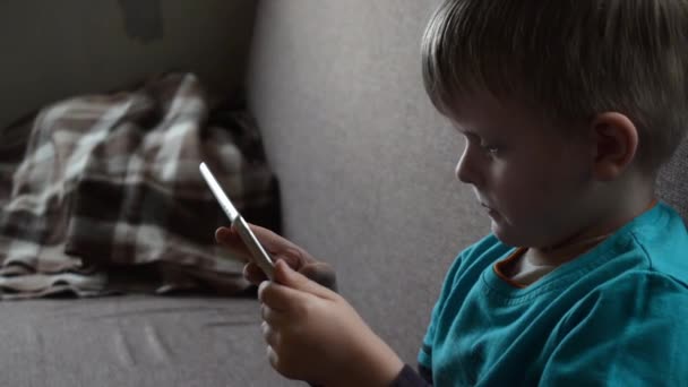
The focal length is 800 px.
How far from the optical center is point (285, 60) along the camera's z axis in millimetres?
1798

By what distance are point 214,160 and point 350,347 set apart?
129 centimetres

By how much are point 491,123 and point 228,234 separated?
11.9 inches

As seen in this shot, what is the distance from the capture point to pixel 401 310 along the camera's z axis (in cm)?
113

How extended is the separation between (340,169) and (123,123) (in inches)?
31.0

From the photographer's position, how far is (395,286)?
115 centimetres

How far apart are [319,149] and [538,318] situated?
0.95 m

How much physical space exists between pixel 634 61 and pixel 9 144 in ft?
6.18

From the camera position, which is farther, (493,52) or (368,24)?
(368,24)

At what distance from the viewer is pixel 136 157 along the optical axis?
183cm

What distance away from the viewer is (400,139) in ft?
3.70

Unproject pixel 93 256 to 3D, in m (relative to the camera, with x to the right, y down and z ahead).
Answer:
(-0.53, 0.13, 1.67)

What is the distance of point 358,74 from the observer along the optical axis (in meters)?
1.29

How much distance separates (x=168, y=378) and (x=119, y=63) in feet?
4.26

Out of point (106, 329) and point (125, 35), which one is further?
point (125, 35)

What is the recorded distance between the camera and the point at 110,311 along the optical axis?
149 cm

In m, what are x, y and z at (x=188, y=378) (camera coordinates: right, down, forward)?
(-0.24, 0.29, 1.24)

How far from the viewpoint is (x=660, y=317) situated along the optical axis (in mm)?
502

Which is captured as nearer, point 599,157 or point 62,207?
point 599,157

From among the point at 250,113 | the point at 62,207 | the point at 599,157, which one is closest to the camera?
the point at 599,157

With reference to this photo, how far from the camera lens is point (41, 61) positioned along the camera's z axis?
223cm

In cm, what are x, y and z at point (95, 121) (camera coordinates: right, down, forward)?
(-63, -18, 201)

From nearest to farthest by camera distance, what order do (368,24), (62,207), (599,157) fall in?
1. (599,157)
2. (368,24)
3. (62,207)
